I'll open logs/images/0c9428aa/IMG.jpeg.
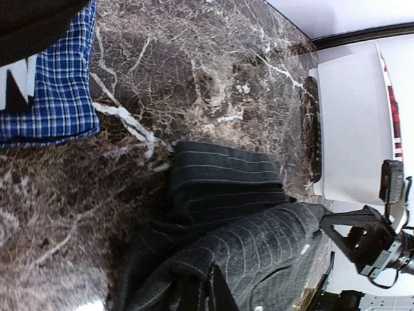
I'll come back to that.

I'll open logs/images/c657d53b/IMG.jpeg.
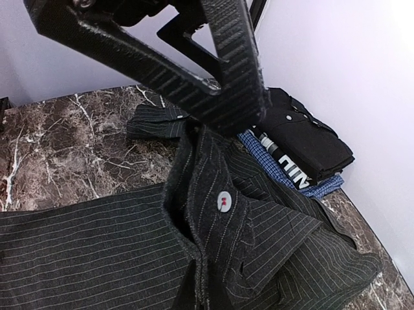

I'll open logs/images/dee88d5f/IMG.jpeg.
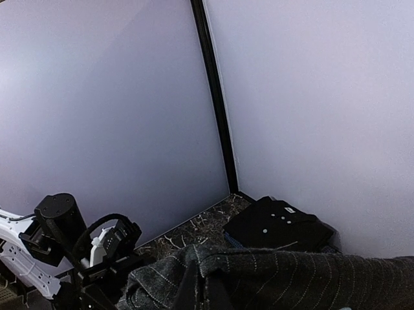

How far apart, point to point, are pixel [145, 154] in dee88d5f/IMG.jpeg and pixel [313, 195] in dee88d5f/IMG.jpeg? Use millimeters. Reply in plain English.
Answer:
In the real scene, pixel [145, 154] in dee88d5f/IMG.jpeg and pixel [313, 195] in dee88d5f/IMG.jpeg are separated by 553 mm, point to point.
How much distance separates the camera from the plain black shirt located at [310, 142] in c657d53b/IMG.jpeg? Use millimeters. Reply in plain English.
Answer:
The plain black shirt located at [310, 142] in c657d53b/IMG.jpeg lies at roughly 416 mm from the camera.
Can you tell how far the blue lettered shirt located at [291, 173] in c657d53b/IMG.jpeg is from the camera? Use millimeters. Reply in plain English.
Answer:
Along the camera's viewing axis, the blue lettered shirt located at [291, 173] in c657d53b/IMG.jpeg is 402 mm out.
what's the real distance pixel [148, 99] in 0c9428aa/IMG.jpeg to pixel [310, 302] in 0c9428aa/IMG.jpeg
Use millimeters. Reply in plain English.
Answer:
Straight-line distance, pixel [148, 99] in 0c9428aa/IMG.jpeg to pixel [310, 302] in 0c9428aa/IMG.jpeg: 664 mm.
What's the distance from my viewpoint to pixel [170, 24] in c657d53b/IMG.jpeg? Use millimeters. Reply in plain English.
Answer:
The camera is separated from pixel [170, 24] in c657d53b/IMG.jpeg by 126 mm.
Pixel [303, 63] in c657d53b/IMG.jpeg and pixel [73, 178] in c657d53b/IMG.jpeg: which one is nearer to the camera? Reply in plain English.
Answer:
Between pixel [303, 63] in c657d53b/IMG.jpeg and pixel [73, 178] in c657d53b/IMG.jpeg, the one more in the foreground is pixel [73, 178] in c657d53b/IMG.jpeg.
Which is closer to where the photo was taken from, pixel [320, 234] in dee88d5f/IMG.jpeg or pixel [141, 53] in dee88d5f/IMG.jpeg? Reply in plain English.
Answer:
In the comparison between pixel [320, 234] in dee88d5f/IMG.jpeg and pixel [141, 53] in dee88d5f/IMG.jpeg, the closer to the camera is pixel [320, 234] in dee88d5f/IMG.jpeg.
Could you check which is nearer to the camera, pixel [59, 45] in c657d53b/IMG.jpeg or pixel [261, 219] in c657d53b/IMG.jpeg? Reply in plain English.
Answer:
Between pixel [261, 219] in c657d53b/IMG.jpeg and pixel [59, 45] in c657d53b/IMG.jpeg, the nearer to the camera turns out to be pixel [261, 219] in c657d53b/IMG.jpeg.
